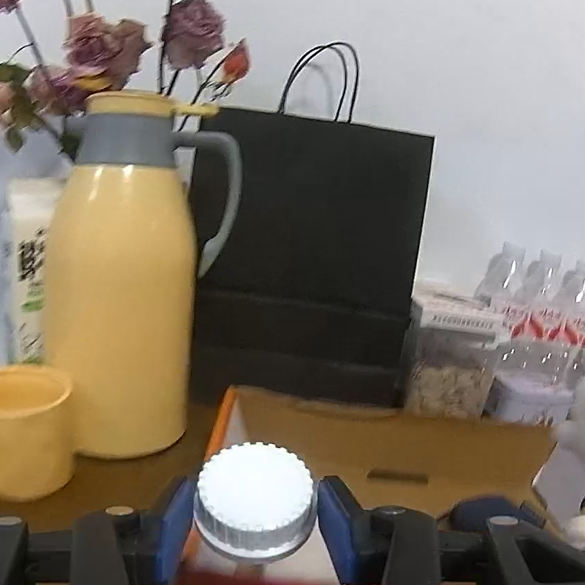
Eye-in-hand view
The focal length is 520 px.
Is there more horizontal room between the yellow mug and the right edge of the photo than between it and the left edge?
a: no
b: yes
b
Which way would a fan aimed from the yellow mug at the yellow thermos push the air, right or left as seen by the camera?
a: left
b: right
b
If the bottle seen at (254, 495) had been mistakenly moved to exactly where the yellow thermos is, which way would it need to go back in the image, right or left?
a: left
b: right
b
Lit by the same flash from equal distance, which of the yellow mug or the bottle seen at (254, 495) would block more of the light?
a: the bottle
b: the yellow mug
b
If held right in front of the wrist camera, which would block more of the view, the bottle seen at (254, 495) or the yellow mug?
a: the bottle
b: the yellow mug
b
A time-of-flight sensor at the camera times light round trips. Which gives the longer round trip: the bottle seen at (254, 495) or the yellow mug?
a: the yellow mug
b: the bottle
a
